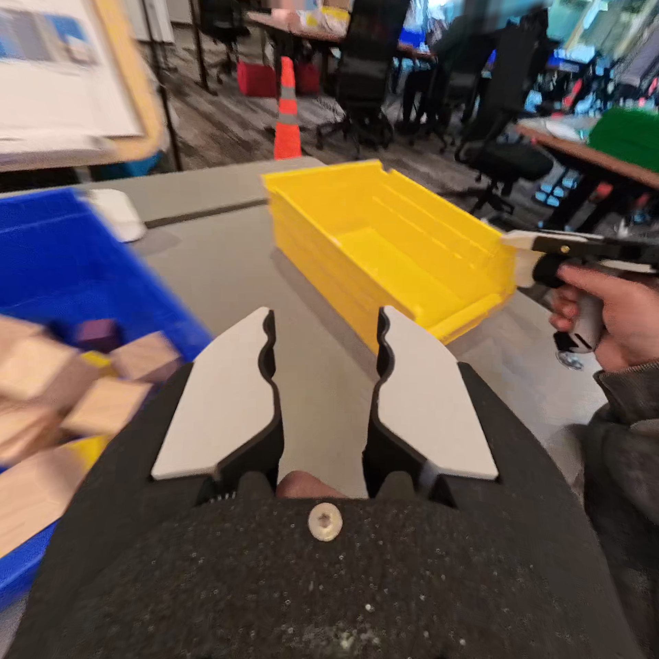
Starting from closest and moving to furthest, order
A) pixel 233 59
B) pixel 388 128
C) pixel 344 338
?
pixel 344 338, pixel 388 128, pixel 233 59

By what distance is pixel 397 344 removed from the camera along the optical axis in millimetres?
100

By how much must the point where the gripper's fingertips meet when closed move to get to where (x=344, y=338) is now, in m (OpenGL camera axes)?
(0.020, -0.021, -0.194)

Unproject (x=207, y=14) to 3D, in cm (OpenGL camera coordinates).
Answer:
(-149.7, 386.9, -340.1)

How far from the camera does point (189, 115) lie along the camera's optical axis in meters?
2.768

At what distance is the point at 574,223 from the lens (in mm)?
2364

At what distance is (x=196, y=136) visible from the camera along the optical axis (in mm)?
2453

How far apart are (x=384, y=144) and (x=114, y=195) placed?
3.145 m

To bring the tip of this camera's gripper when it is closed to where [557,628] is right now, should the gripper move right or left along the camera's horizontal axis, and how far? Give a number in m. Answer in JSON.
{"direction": "right", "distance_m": 0.033}

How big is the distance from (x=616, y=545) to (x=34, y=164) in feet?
2.150

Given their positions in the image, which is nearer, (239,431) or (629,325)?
(239,431)

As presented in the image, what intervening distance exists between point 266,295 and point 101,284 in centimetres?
19.6

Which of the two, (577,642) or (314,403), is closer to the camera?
(577,642)

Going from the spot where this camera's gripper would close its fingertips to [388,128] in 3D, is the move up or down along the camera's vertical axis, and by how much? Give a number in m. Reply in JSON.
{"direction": "up", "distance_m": 2.130}

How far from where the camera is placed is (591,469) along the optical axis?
27.4cm

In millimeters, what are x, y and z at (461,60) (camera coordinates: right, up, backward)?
(1241, 2518, -2592)

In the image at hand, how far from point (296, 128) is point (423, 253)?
1716mm

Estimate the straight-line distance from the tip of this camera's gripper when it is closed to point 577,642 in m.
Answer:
0.123

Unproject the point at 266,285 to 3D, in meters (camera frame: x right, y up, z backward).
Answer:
(-0.086, 0.061, -0.379)

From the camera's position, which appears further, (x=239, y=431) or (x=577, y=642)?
(x=239, y=431)

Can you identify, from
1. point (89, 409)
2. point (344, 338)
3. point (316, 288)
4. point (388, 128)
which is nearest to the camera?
point (89, 409)

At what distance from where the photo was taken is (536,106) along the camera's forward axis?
162.73 inches

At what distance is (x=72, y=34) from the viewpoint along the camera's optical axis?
0.901 ft

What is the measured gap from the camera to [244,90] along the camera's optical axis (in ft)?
11.475

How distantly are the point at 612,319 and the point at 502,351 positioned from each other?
0.118 meters

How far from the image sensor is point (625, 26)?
3.858 m

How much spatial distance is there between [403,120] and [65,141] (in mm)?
3914
